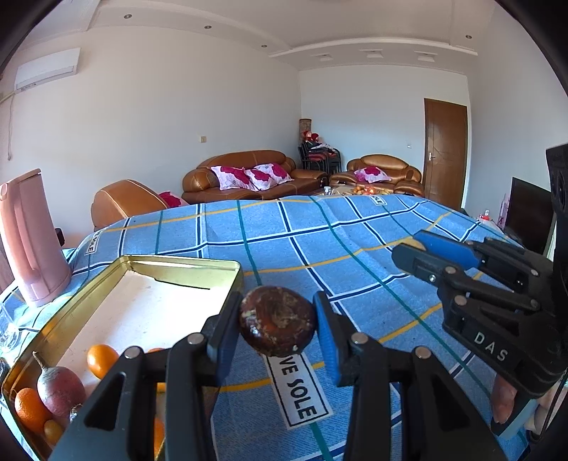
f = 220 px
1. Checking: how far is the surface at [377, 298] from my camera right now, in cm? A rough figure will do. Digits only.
24
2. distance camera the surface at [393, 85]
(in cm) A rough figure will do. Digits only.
282
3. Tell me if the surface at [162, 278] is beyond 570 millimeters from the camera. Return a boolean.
false
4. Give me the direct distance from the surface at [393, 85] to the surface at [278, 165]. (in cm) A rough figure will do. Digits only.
280
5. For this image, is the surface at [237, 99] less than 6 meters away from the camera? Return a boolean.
true
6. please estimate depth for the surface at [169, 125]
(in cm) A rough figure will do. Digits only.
210
